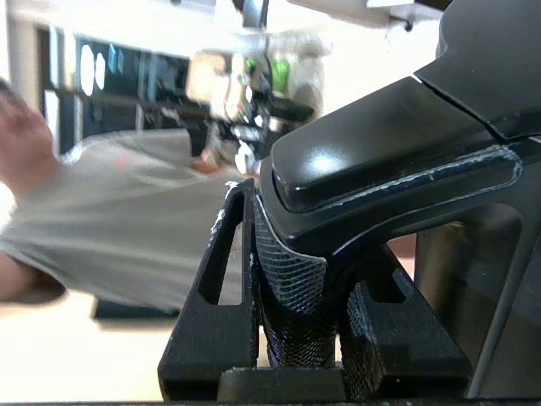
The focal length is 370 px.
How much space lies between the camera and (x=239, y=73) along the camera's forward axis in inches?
124.23

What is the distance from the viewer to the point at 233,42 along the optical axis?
383.2 centimetres

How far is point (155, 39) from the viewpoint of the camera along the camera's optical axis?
373.1cm

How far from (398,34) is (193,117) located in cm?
313.2

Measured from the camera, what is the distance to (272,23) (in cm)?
253.3

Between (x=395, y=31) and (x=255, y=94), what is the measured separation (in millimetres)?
1079

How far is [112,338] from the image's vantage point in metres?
2.505

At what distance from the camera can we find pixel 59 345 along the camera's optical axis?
2258 mm

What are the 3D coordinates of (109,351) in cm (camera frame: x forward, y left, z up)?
(240.0, 108.9, -100.2)

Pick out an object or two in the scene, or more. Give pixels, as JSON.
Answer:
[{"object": "pale shirt", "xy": [121, 225]}]

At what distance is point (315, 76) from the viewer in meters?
2.750

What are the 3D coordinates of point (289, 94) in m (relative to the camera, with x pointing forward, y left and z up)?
(3.213, -0.162, 0.945)

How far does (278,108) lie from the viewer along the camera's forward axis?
271.1 cm
